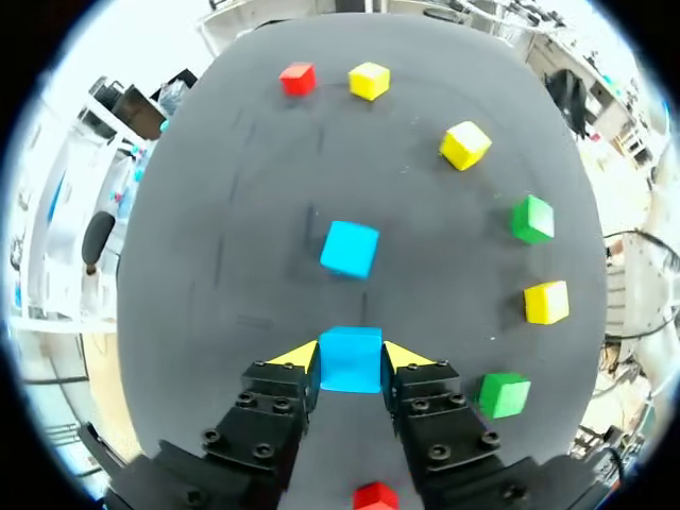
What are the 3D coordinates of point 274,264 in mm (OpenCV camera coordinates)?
(-61, 3, 173)

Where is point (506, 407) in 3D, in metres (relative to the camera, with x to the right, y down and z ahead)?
(0.118, 0.112, 0.110)

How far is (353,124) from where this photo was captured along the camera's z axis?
0.194m

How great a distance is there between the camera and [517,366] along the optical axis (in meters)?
0.142

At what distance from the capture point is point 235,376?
0.158 metres

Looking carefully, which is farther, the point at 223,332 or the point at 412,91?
the point at 412,91

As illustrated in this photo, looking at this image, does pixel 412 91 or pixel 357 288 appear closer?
pixel 357 288

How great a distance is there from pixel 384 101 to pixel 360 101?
26 millimetres

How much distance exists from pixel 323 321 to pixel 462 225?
13.6 centimetres

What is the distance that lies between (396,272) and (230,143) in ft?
0.743

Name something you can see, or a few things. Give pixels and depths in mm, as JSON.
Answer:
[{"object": "blue cube", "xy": [351, 367], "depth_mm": 96}]

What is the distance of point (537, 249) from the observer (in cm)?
15.9

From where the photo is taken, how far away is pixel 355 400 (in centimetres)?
14.9

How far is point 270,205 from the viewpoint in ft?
0.601

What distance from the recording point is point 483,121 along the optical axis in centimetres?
18.8

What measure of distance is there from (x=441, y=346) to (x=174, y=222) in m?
0.290

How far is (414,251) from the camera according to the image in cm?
16.7

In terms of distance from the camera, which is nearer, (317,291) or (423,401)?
(423,401)
